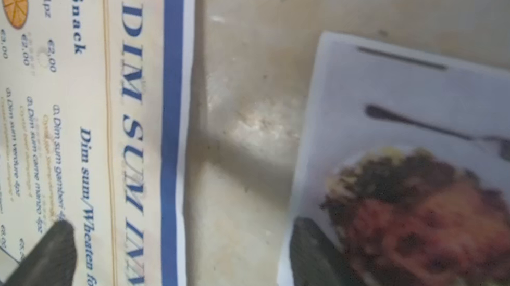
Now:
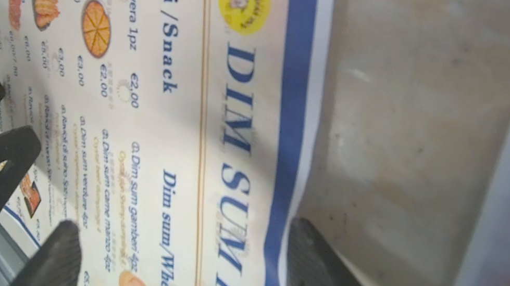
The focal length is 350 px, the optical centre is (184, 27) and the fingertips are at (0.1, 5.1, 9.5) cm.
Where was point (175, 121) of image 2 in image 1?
[86, 80]
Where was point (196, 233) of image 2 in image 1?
[109, 183]
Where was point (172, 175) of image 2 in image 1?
[87, 131]
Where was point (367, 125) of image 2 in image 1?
[228, 61]
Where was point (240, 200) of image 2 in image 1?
[137, 147]
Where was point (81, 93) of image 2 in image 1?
[5, 65]
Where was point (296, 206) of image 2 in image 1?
[184, 142]
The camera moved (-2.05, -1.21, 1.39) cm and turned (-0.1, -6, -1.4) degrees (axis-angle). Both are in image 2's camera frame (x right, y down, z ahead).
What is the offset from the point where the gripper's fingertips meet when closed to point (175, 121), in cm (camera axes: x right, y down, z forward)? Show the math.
In image 1: (86, 80)
Lens distortion: small
With the camera's turn undone = (86, 80) rotated by (0.1, 6, 1.4) degrees = (123, 76)
Disparity in x = 123 - 175 = -52 px
Pixels from centre = 123 - 184 = -61 px
Depth = (focal length * move right - pixels from centre * move ahead) / disparity = (350 * (-2.05) - (-61) * 1.39) / (-52) = (-717.5 - (-84.79)) / (-52) = -632.71 / (-52) = 12.2 cm
Right of the camera ~ -0.3 cm
Down from the camera ~ 3.1 cm
Offset = (right, down, depth) - fingertips = (-0.3, 3.1, 12.2) - (0.1, 5.1, 9.5) = (-0.4, -2.0, 2.7) cm
Would the fingertips close on that exact spot? no
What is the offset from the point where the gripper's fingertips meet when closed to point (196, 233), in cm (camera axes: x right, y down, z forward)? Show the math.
In image 1: (109, 183)
Lens distortion: small
With the camera's turn undone = (109, 183) rotated by (0.1, 6, 1.4) degrees = (143, 178)
Disparity in y = 178 - 233 = -55 px
Pixels from centre = 178 - 27 = 151 px
Depth = (focal length * move down - pixels from centre * move ahead) / disparity = (350 * (-1.21) - 151 * 1.39) / (-55) = (-423.5 - 209.89) / (-55) = -633.39 / (-55) = 11.5 cm
Right of the camera ~ 0.4 cm
Down from the camera ~ 6.3 cm
Offset = (right, down, depth) - fingertips = (0.4, 6.3, 11.5) - (0.1, 5.1, 9.5) = (0.3, 1.2, 2.0) cm
Would the fingertips close on that exact spot? no
